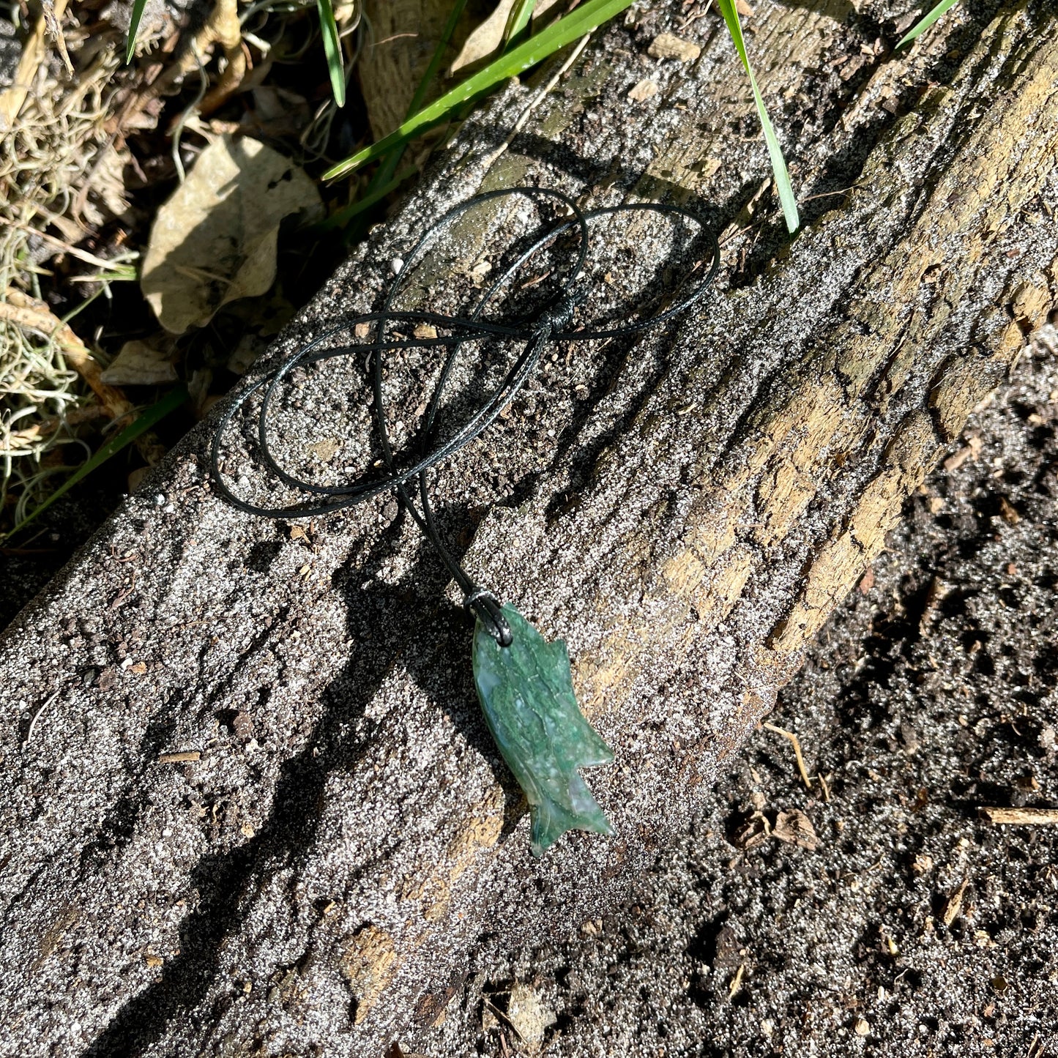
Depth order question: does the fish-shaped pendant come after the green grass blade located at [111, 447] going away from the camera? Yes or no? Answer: no
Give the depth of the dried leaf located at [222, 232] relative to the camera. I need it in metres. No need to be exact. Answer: 0.30
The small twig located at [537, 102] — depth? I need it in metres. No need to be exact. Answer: 0.28
